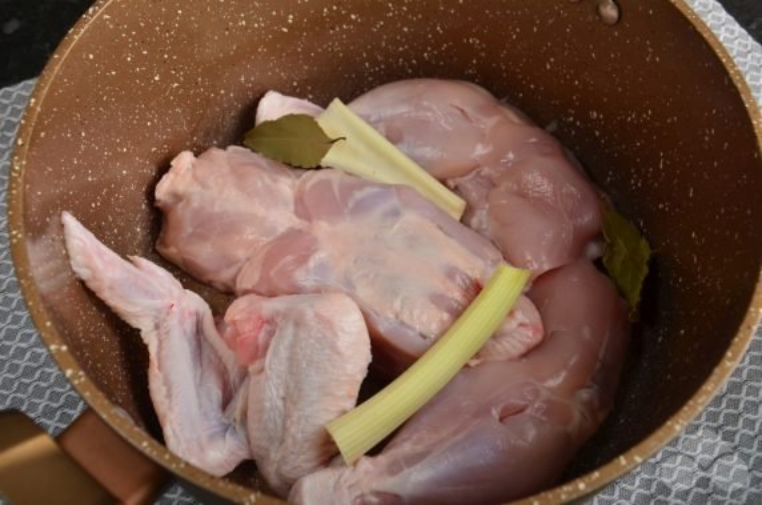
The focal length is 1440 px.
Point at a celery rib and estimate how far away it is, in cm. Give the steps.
Pixel: (428, 368)
Edges: (343, 453), (526, 272)
Size in the image = √((526 − 343)² + (453 − 272)²) = 257 px
Real size ≈ 10.9 cm
Depth = focal length × real size ÷ size in the image = 1440 × 10.9 ÷ 257 = 61.1 cm
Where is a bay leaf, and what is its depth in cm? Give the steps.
Pixel: (291, 140)
Edges: (245, 136), (332, 144)
Size in the image = √((332 − 245)² + (144 − 136)²) = 87 px
Real size ≈ 4.1 cm
Depth = focal length × real size ÷ size in the image = 1440 × 4.1 ÷ 87 = 67.9 cm
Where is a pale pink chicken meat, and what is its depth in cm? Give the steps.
Pixel: (484, 164)
Edges: (268, 95), (596, 236)
Size in the image = √((596 − 268)² + (236 − 95)²) = 357 px
Real size ≈ 16.8 cm
Depth = focal length × real size ÷ size in the image = 1440 × 16.8 ÷ 357 = 67.8 cm
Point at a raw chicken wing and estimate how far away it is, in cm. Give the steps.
Pixel: (173, 351)
Edges: (64, 212), (240, 460)
Size in the image = √((240 − 64)² + (460 − 212)²) = 304 px
Real size ≈ 13.0 cm
Depth = focal length × real size ÷ size in the image = 1440 × 13.0 ÷ 304 = 61.6 cm
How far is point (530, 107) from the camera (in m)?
0.717
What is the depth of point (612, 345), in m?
0.635
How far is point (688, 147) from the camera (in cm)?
64.7
